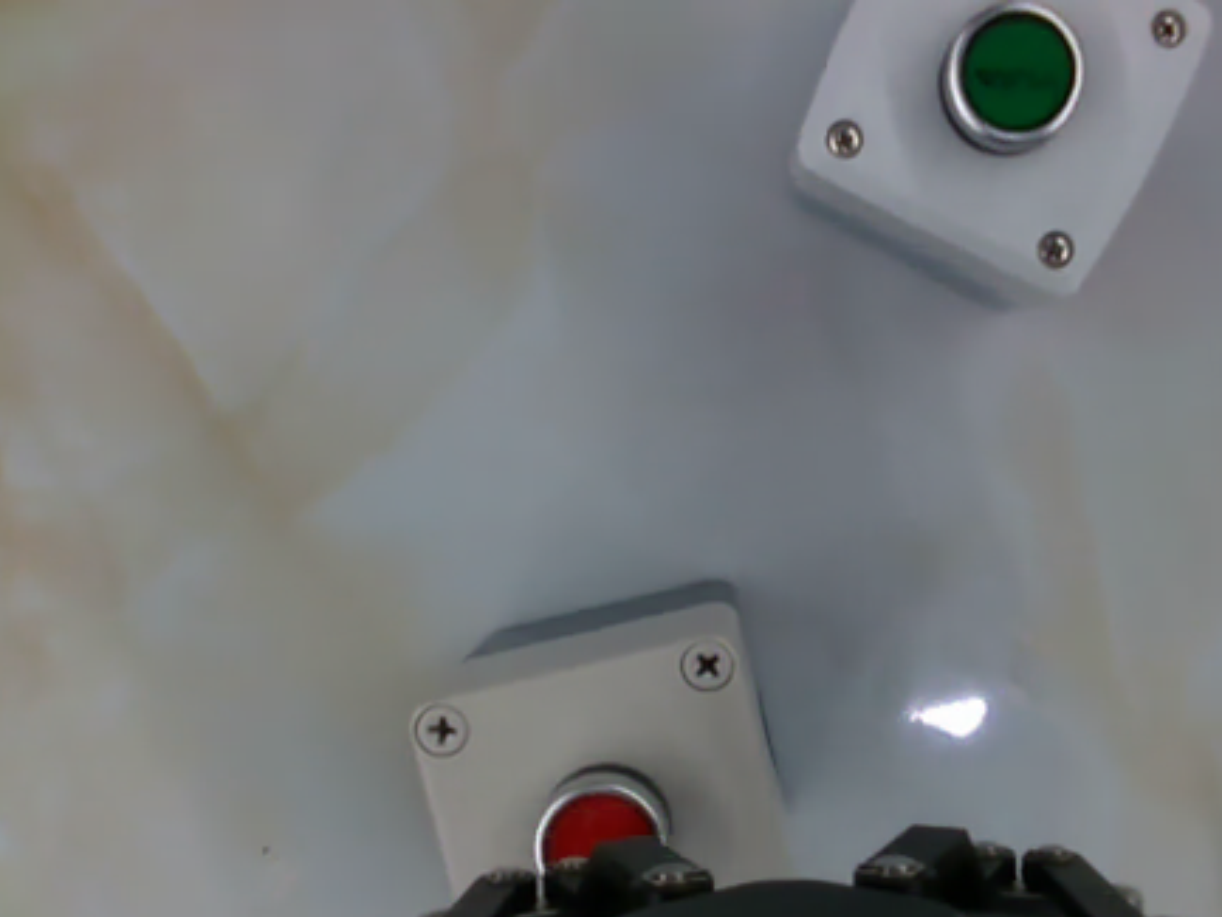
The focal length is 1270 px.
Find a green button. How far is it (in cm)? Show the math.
Pixel: (1017, 69)
Opposite edges: (960, 71), (1073, 71)
Apparent span = 1073 - 960 = 113 px
Physical span ≈ 2.4 cm
Depth = focal length · physical span / apparent span = 1270 · 2.4 / 113 = 27.0 cm
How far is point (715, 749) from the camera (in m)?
0.285
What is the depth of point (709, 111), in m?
0.351
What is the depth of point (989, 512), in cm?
36.7
